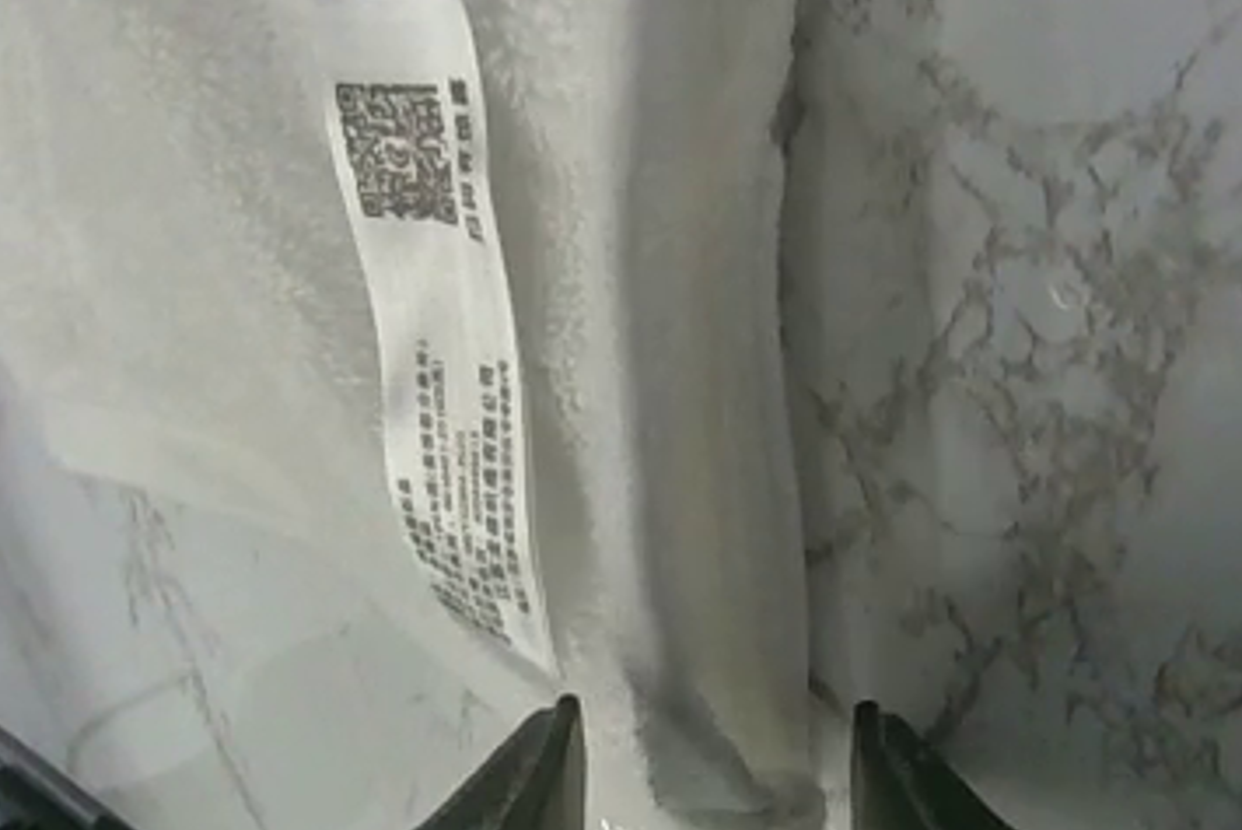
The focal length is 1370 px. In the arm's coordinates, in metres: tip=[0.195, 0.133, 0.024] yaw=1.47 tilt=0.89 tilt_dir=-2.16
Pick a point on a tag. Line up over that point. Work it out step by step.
Tag: at (407, 131)
Going straight down, the gripper lands at: (720, 741)
Gap right in the picture ≈ -0.042 m
Gap up in the picture ≈ 0.060 m
Picture right, in the arm's axes = (cos(yaw), sin(yaw)) = (cos(1.47), sin(1.47)) = (0.101, 0.995)
Picture up, in the arm's axes = (-sin(yaw), cos(yaw)) = (-0.995, 0.101)
Move = gap right · picture right + gap up · picture up = -0.042 · (0.101, 0.995) + 0.060 · (-0.995, 0.101) = (-0.064, -0.036) m
Target = tip + move = (0.195, 0.133) + (-0.064, -0.036) = (0.131, 0.097) m
Length of the move = √((-0.064)² + (-0.036)²) = 0.073 m
Already lined up (within 0.02 m)? 0.073 ≥ 0.02, so no
